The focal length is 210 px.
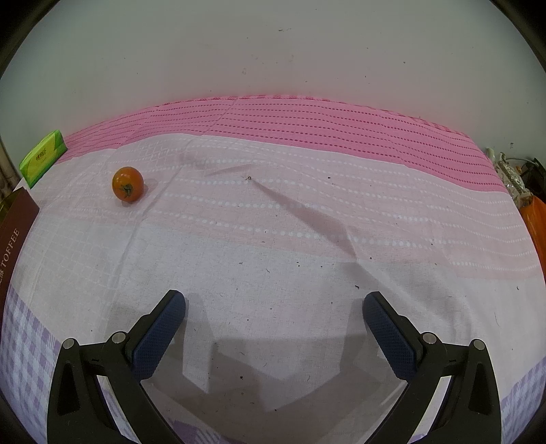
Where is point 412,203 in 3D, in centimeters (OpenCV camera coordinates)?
(12.1, -2.4, 15.5)

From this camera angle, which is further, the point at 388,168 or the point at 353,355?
the point at 388,168

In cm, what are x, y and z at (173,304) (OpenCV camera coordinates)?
(-5.0, 3.6, 9.0)

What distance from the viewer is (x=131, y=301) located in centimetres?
10.1

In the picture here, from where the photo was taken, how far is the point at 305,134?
0.215 metres

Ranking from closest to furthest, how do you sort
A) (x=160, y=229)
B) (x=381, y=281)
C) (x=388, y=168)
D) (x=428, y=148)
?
(x=381, y=281) < (x=160, y=229) < (x=388, y=168) < (x=428, y=148)

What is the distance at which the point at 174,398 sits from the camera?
73mm

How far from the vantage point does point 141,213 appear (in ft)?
0.469

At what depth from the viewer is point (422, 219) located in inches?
5.69

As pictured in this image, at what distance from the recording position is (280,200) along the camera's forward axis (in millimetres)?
142

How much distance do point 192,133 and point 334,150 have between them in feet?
0.524

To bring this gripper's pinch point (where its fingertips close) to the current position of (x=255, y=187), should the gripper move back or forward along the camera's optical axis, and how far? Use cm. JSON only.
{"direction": "forward", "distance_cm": 2.1}

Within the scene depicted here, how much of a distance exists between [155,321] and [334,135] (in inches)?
9.37

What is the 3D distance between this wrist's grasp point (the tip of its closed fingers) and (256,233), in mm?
37

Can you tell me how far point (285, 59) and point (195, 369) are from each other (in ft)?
1.205

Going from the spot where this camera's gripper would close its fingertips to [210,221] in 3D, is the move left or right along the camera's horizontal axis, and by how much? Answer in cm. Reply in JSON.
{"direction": "left", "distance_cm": 4.4}

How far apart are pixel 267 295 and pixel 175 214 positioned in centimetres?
8.7

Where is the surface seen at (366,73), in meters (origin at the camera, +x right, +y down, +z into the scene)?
(0.142, -0.243, 0.233)

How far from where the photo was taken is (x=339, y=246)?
12.3 centimetres

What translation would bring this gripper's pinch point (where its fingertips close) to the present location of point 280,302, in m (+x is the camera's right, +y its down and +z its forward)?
(0.002, 0.001, -0.023)

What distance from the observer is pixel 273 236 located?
0.129 m

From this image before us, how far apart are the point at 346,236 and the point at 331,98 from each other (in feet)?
0.873

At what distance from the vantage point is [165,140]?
201mm

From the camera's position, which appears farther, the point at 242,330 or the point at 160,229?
the point at 160,229

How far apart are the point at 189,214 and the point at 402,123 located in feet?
1.009

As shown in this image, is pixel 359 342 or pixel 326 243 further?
pixel 326 243

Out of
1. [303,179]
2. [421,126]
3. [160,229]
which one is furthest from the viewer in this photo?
[421,126]
